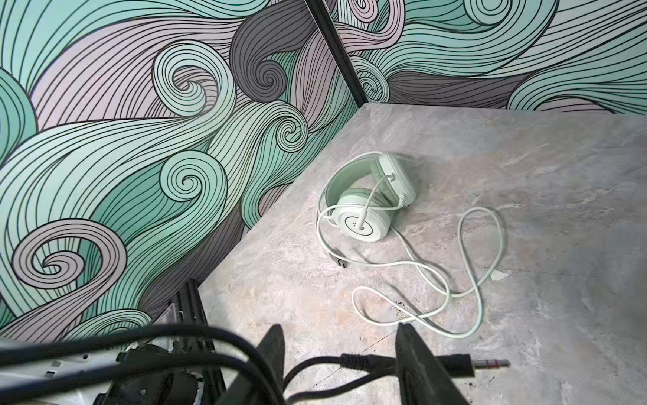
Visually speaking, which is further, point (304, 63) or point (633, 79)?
point (304, 63)

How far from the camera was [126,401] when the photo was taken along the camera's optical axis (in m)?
0.35

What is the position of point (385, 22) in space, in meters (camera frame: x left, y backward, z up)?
(-0.150, -0.574, 0.400)

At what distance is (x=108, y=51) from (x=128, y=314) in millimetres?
578

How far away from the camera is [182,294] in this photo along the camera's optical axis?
28.12 inches

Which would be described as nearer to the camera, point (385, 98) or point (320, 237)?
point (320, 237)

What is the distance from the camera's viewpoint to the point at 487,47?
44.8 cm

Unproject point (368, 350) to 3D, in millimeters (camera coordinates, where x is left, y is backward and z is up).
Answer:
(-65, -361, -197)

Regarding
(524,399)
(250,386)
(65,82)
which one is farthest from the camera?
(65,82)

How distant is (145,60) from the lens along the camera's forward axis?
1.794 feet

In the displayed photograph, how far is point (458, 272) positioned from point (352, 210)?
178 millimetres

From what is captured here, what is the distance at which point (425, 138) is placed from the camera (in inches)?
21.85

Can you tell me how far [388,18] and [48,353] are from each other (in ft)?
2.27

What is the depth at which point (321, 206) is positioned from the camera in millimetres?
615

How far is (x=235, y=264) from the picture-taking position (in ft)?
2.18

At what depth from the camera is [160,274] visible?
697mm

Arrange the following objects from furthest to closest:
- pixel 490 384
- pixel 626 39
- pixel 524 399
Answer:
pixel 626 39
pixel 490 384
pixel 524 399

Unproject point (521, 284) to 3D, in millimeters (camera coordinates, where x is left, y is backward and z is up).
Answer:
(-250, -302, -96)

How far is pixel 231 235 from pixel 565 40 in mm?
832

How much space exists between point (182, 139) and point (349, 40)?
1.686 feet

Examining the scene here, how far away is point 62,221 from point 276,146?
48.9 centimetres

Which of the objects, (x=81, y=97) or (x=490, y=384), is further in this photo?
(x=81, y=97)

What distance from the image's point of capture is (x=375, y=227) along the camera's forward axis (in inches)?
16.39
